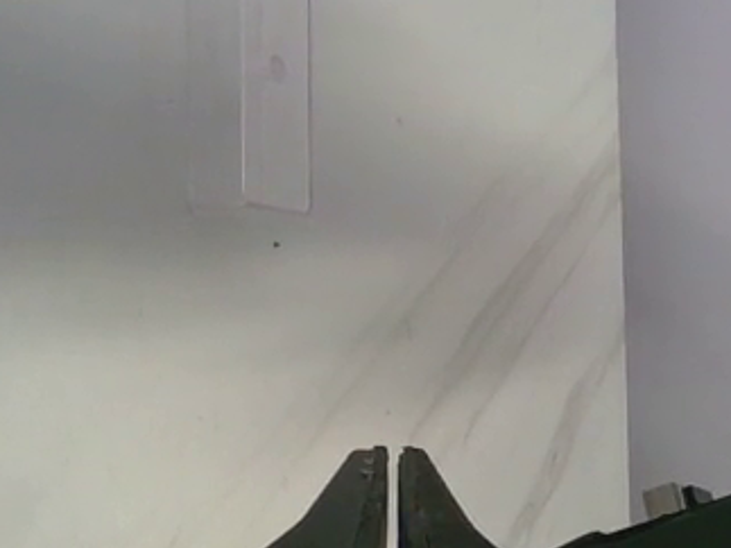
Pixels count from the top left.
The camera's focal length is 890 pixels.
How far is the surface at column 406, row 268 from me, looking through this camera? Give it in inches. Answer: Approximately 15.9 inches.
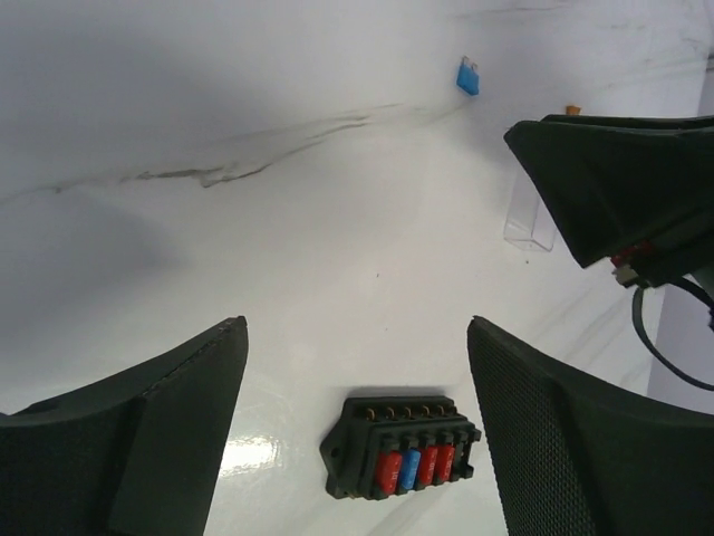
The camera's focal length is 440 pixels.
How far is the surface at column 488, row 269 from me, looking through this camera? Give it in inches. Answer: Approximately 12.4 inches.
